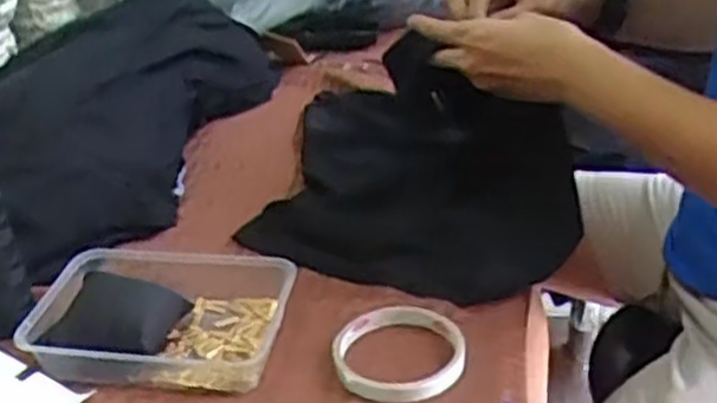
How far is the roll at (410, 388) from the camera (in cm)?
56.3
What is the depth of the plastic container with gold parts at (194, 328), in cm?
60.4
